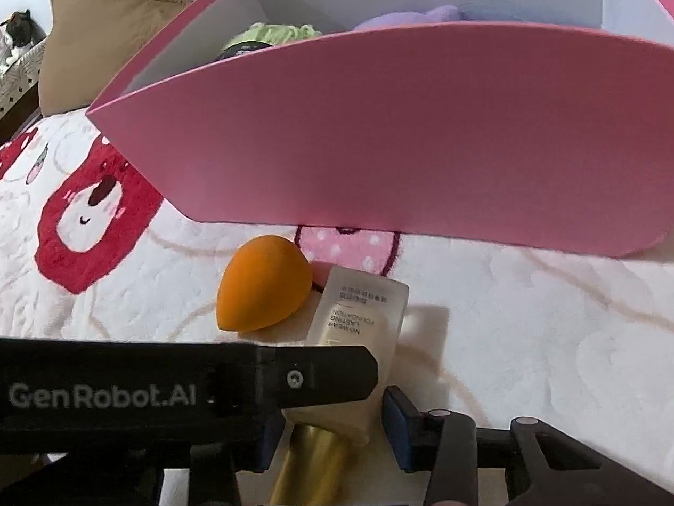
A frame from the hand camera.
**Look at the orange sponge at (266, 282). Is the pink box at (559, 119) closer to the camera than that, or farther?**
Closer

**In terms of width, is the orange sponge at (266, 282) smaller than 0.073 metres?**
Yes

**Getting the pink box at (559, 119) to the gold cap at (316, 460) means moving it which way on screen, right or left?**
Left

